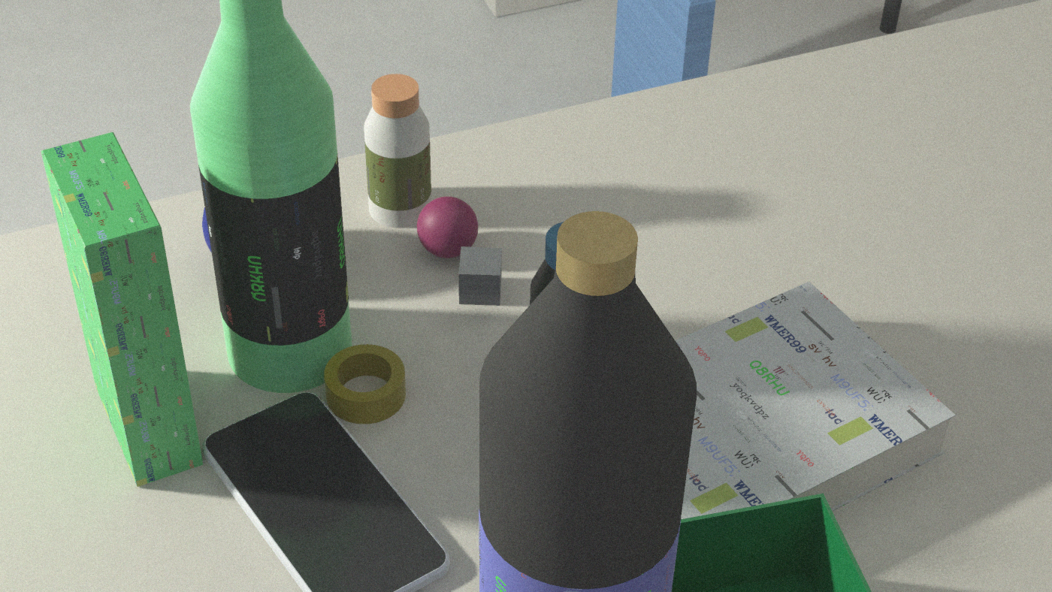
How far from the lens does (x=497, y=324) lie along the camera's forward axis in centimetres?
101.6

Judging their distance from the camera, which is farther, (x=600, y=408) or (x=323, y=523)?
(x=323, y=523)

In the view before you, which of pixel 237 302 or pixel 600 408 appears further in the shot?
pixel 237 302

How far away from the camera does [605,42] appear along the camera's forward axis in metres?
2.770

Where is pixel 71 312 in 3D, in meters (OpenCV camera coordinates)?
(-0.284, 0.011, 1.017)

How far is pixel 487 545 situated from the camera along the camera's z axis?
0.699 m

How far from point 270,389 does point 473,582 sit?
18.6 cm

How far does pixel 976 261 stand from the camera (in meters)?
1.068

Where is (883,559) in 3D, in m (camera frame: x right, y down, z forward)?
(0.195, 0.144, 0.887)

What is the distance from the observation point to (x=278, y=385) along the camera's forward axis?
3.167 feet

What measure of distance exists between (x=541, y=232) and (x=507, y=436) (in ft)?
1.502

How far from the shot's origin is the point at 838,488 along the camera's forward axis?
0.902m

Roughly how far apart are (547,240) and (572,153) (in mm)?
265

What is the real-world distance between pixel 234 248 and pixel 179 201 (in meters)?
0.216

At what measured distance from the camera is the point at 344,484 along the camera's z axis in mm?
908

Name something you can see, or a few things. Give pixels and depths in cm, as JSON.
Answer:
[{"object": "phone", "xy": [324, 501], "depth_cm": 89.9}]

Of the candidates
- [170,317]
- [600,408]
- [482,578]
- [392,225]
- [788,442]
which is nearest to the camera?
[600,408]

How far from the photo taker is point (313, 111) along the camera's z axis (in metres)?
0.853
